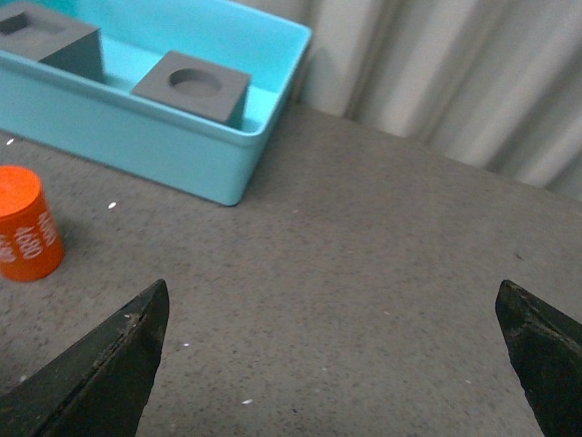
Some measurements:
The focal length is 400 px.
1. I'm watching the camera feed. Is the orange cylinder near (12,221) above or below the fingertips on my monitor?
Above.
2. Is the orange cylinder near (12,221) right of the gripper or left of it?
Left.
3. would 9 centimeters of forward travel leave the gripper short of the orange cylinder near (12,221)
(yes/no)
Yes.
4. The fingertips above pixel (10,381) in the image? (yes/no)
Yes.
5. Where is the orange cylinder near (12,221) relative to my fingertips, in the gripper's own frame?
0.186 meters to the left / 0.067 meters down / 0.135 meters forward.
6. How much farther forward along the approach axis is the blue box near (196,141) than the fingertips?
0.239 meters.
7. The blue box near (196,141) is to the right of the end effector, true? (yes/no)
No.
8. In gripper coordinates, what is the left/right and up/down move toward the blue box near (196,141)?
0.089 meters to the left / 0.055 meters down.
